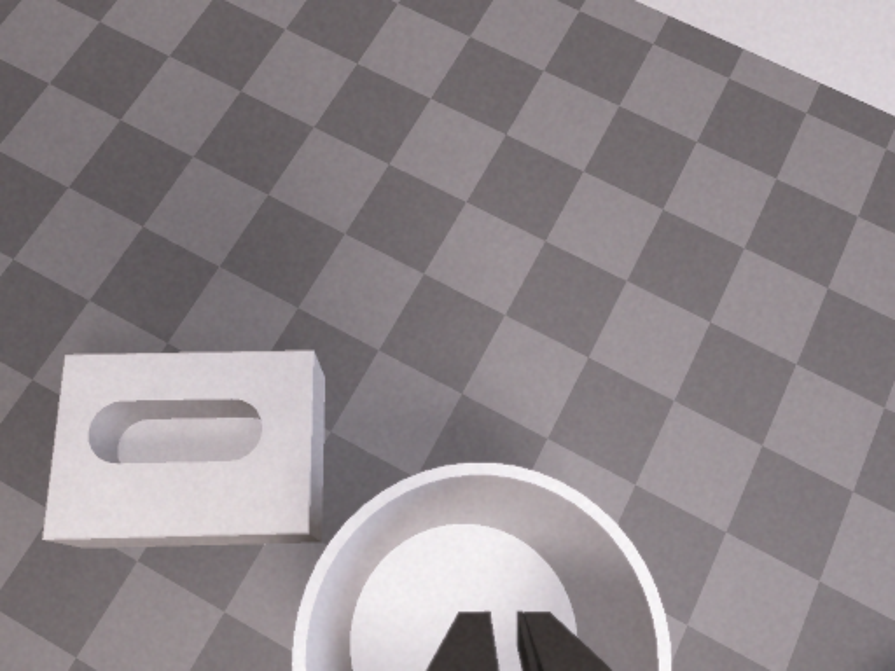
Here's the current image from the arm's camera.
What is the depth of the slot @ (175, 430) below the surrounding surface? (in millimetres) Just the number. 26
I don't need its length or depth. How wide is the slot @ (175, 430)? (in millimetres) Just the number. 20
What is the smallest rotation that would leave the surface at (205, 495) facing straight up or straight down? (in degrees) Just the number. 0
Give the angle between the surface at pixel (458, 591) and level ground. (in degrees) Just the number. 0
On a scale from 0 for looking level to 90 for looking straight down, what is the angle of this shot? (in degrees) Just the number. 72
